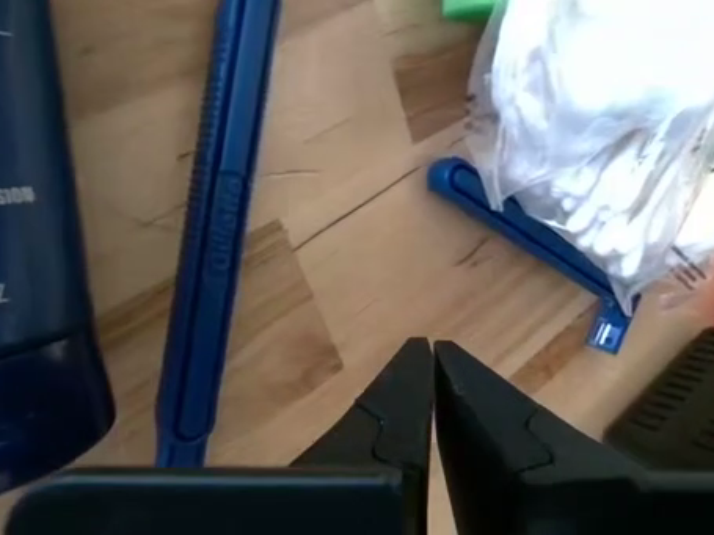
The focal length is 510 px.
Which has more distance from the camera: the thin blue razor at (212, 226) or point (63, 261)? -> thin blue razor at (212, 226)
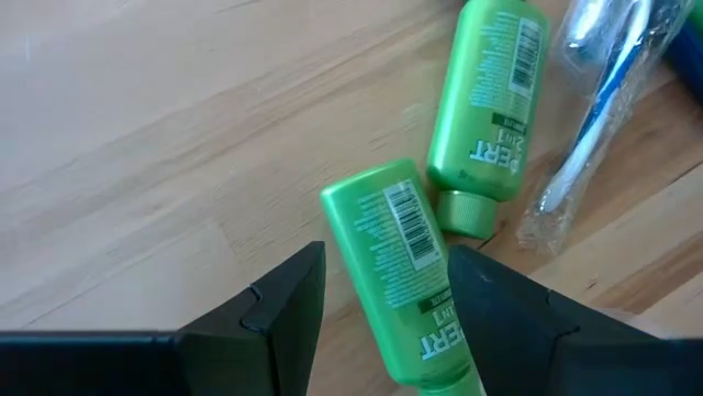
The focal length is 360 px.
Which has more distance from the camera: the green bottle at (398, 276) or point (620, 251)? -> point (620, 251)
